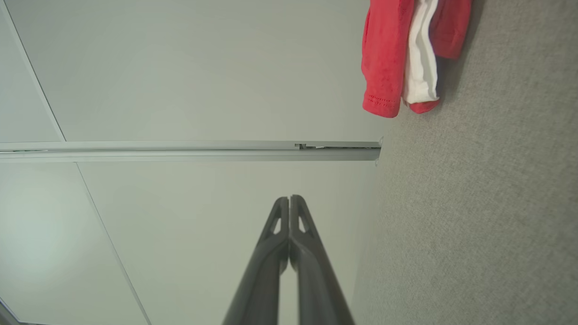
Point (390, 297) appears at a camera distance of 0.296 m.
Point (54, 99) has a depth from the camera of 0.676 m.
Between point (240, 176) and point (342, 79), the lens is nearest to point (342, 79).
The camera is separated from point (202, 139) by 0.732 m.
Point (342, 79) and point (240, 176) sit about 0.431 m from each other.
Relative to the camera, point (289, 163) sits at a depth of 0.760 m.
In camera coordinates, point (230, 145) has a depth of 0.739 m.
